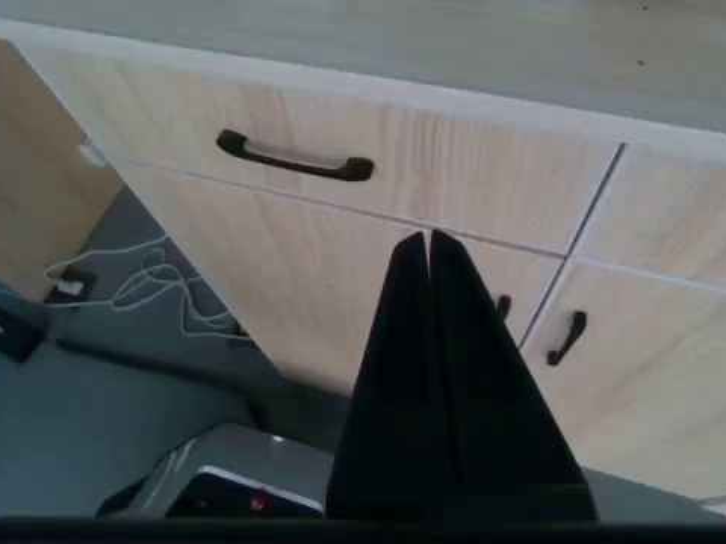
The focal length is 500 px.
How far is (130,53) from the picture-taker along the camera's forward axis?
35.1 centimetres

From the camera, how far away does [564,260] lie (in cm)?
38.7

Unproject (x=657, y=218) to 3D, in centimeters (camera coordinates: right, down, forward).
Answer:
(20.1, -3.7, 32.1)

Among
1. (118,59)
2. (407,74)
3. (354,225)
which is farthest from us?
(354,225)

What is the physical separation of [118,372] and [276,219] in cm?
108.1

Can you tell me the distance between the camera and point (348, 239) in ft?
1.55

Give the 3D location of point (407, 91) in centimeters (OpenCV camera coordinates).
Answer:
(2.8, -11.0, 29.7)

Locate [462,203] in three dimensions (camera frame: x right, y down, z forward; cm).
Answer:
(7.6, -5.2, 37.0)

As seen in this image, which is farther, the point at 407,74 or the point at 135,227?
the point at 135,227

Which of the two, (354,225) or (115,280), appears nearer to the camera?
(354,225)

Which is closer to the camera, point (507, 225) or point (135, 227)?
point (507, 225)

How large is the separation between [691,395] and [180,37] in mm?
590

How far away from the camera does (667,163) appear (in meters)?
0.28

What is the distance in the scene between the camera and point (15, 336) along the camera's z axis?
1407 millimetres

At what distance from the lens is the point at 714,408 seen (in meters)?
0.52

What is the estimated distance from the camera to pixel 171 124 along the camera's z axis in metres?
0.41

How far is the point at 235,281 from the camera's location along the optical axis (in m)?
0.70

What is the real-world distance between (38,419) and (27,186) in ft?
2.01

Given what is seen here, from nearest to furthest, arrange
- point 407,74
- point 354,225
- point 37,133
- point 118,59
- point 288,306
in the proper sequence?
point 407,74, point 118,59, point 354,225, point 288,306, point 37,133

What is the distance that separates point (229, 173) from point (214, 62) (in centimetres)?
12.8

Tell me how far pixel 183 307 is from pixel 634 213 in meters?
1.29

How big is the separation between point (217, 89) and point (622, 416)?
1.980 feet

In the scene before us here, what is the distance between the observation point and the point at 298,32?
1.008 ft
